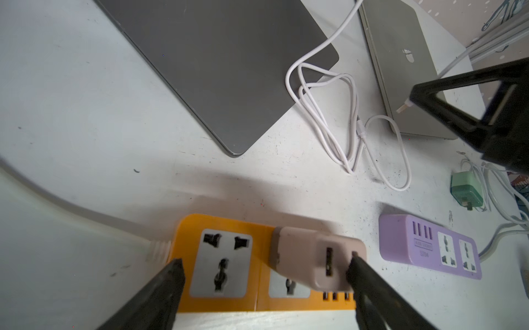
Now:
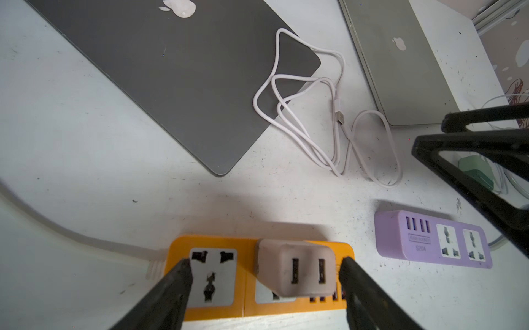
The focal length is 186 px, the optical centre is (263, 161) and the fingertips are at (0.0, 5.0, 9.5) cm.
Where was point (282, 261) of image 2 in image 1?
[315, 250]
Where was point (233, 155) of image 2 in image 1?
[251, 134]
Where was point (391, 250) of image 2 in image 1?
[397, 253]
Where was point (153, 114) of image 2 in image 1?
[167, 77]
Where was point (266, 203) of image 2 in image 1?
[278, 192]
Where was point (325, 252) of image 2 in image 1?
[358, 244]
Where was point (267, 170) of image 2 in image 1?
[281, 158]
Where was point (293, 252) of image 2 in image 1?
[326, 241]
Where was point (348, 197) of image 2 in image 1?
[356, 196]
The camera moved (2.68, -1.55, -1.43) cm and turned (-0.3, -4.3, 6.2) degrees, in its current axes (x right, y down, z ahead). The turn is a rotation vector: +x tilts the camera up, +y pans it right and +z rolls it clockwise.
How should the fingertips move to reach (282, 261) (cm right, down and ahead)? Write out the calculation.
Match in image 1: (315, 250)
Lens distortion: small
With the camera's turn undone = (315, 250) rotated by (0.3, 4.3, -6.2) degrees = (340, 244)
Shift in x = 340 - 282 = 58 px
Pixels from centre = 340 - 263 = 77 px
Depth = (focal length * move right - pixels from centre * move ahead) / shift = (186 * 2.68 - 77 * (-1.43)) / 58 = (498.48 - (-110.11)) / 58 = 608.59 / 58 = 10.5 cm
Right of the camera ~ 1.1 cm
Down from the camera ~ 5.3 cm
Offset = (right, down, depth) - fingertips = (1.1, 5.3, 10.5) - (0.0, 5.0, 9.5) = (1.1, 0.3, 1.0) cm
Between the fingers? maybe
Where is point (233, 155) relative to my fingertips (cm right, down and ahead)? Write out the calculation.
Match in image 1: (251, 134)
Lens distortion: small
With the camera's turn undone = (251, 134) rotated by (0.3, 4.3, -6.2) degrees = (262, 134)
Shift in x = 262 - 233 = 29 px
Pixels from centre = 262 - 263 = -1 px
Depth = (focal length * move right - pixels from centre * move ahead) / shift = (186 * 2.68 - (-1) * (-1.43)) / 29 = (498.48 - 1.43) / 29 = 497.05 / 29 = 17.1 cm
Right of the camera = (x - centre x) * depth / focal length = (233 - 263) * 17.1 / 186 = -2.8 cm
Down from the camera = (y - centre y) * depth / focal length = (155 - 161) * 17.1 / 186 = -0.6 cm
Offset = (right, down, depth) - fingertips = (-2.8, -0.6, 17.1) - (0.0, 5.0, 9.5) = (-2.8, -5.6, 7.6) cm
Between the fingers? no
